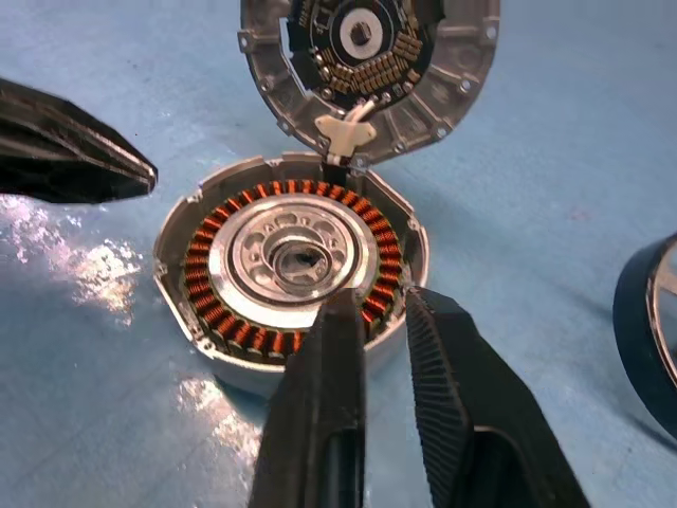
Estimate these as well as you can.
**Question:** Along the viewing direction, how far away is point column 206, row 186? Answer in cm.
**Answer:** 16.4cm

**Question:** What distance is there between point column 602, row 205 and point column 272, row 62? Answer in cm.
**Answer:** 17.6cm

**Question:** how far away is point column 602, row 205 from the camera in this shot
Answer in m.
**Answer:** 0.213m

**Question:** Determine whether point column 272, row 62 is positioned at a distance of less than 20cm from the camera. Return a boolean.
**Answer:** True

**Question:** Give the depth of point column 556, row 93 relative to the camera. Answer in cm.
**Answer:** 27.0cm

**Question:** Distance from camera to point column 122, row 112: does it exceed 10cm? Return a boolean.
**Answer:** True

